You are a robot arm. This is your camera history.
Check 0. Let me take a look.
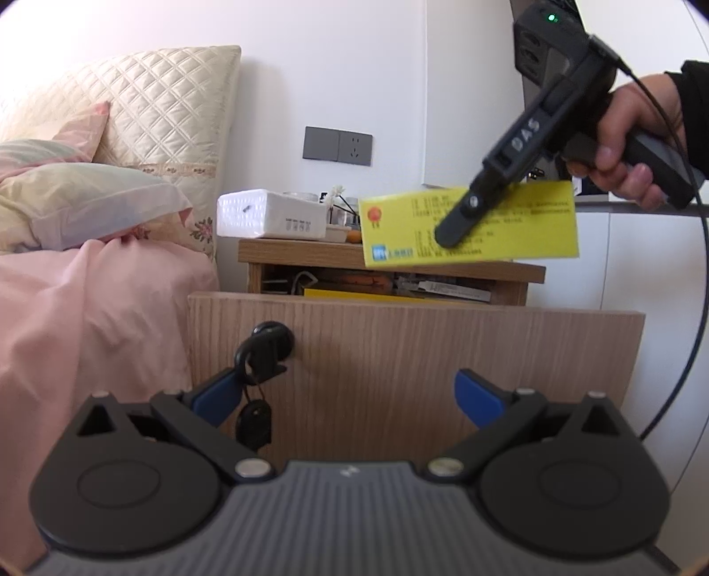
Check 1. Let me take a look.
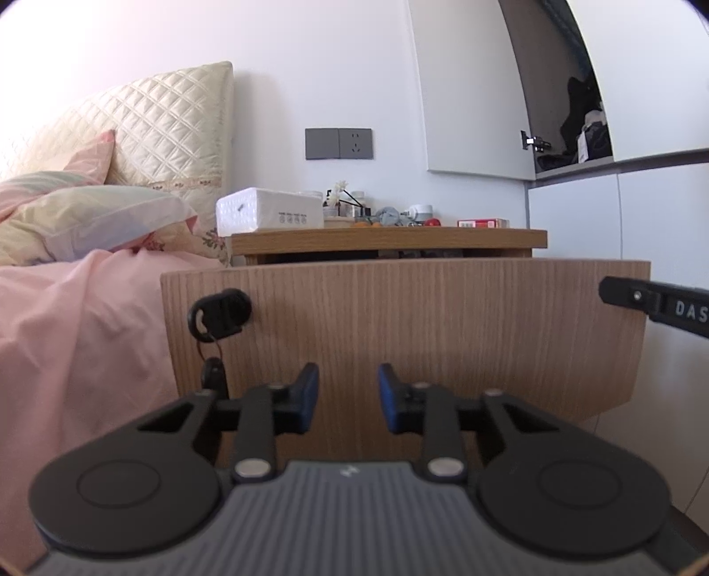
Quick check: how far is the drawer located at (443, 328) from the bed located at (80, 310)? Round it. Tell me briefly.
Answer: Best guess: 10in.
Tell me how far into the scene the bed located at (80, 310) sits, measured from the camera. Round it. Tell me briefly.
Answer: Close to 7in.
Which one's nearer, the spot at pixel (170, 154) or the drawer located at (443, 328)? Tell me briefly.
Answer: The drawer located at (443, 328) is nearer.
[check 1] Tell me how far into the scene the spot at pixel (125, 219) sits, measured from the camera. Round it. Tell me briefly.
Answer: Its depth is about 14in.
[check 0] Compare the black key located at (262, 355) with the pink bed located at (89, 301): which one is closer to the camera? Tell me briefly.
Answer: The black key is closest.
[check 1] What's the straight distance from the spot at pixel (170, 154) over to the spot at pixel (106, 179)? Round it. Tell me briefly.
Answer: Around 7in, point to point.
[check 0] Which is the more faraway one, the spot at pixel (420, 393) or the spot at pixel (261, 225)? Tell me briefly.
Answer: The spot at pixel (261, 225), it's more distant.
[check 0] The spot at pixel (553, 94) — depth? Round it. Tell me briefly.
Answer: Estimated at 5in.
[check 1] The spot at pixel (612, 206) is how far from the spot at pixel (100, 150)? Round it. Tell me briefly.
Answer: It comes to 45in.
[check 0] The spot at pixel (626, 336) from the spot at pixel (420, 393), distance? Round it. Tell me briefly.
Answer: Straight line: 9in.
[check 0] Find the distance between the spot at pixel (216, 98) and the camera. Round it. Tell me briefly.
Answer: 23in, roughly.
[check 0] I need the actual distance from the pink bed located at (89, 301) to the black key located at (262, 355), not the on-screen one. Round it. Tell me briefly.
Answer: It's about 6in.
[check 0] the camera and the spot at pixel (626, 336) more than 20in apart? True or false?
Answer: false
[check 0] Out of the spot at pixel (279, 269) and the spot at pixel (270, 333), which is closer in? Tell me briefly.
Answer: That's the spot at pixel (270, 333).
